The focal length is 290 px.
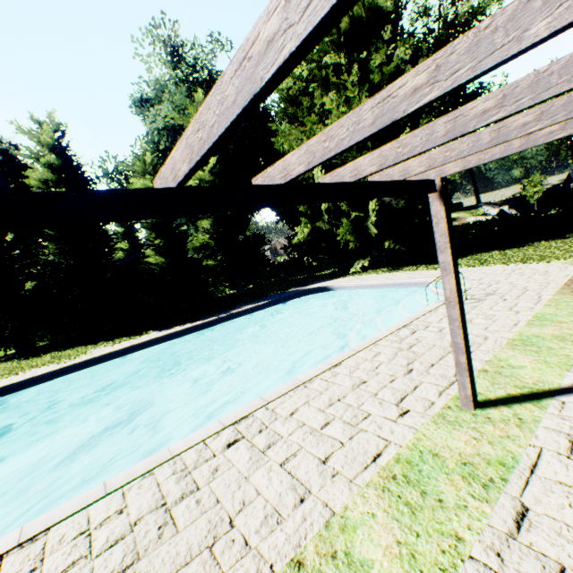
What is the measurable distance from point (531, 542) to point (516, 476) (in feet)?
2.14

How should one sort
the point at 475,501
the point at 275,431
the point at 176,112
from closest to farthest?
the point at 475,501 → the point at 275,431 → the point at 176,112

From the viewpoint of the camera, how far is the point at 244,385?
11.8 meters

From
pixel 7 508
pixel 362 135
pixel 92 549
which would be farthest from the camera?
pixel 7 508

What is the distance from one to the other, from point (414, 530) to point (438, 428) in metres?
1.44

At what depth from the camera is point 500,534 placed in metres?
2.28

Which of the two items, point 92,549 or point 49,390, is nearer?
point 92,549

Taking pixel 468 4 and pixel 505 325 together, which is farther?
pixel 468 4

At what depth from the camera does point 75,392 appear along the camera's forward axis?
37.8 feet

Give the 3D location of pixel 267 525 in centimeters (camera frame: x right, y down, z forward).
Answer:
(-19, 232, 277)

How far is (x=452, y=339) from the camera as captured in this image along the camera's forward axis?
378 cm

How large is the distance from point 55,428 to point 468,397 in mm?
14111

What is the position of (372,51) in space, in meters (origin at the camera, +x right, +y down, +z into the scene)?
(5.30, -14.42, 17.58)

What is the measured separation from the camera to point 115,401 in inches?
485

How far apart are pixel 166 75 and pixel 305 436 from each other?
35.6 metres

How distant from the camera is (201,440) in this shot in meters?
4.37

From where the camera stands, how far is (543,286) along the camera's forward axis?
857 cm

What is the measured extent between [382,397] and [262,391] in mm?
7198

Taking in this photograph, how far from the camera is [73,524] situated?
3303mm

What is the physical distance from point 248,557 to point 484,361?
4.63 m

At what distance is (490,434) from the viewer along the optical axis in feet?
10.9

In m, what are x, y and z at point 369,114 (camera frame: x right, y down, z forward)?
(0.43, -0.89, 1.48)

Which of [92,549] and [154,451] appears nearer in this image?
[92,549]
